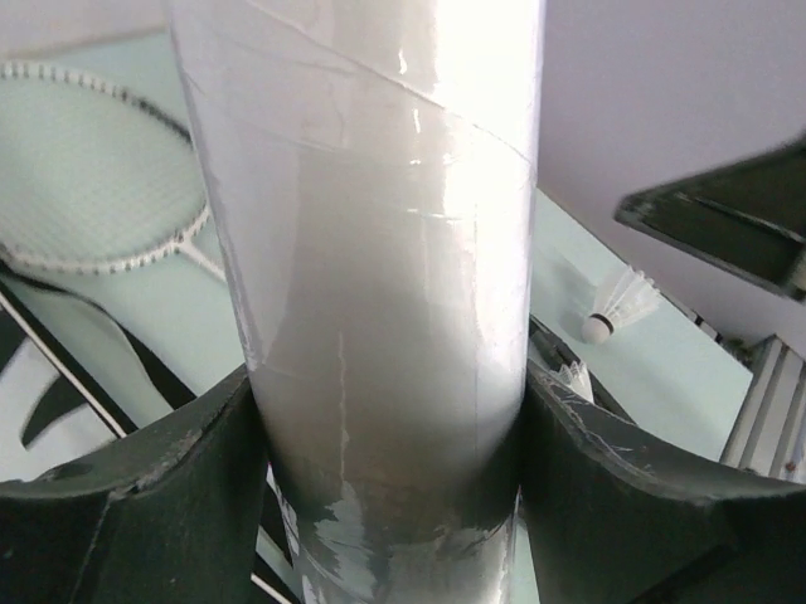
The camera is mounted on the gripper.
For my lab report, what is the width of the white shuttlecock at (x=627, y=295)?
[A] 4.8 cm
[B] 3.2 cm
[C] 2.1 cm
[A] 4.8 cm
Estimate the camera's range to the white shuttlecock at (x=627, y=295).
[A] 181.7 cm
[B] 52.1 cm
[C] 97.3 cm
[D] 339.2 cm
[B] 52.1 cm
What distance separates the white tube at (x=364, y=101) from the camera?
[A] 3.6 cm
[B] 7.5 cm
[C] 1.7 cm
[B] 7.5 cm
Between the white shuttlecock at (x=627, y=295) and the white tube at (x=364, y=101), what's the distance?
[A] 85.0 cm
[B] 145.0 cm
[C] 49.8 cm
[C] 49.8 cm
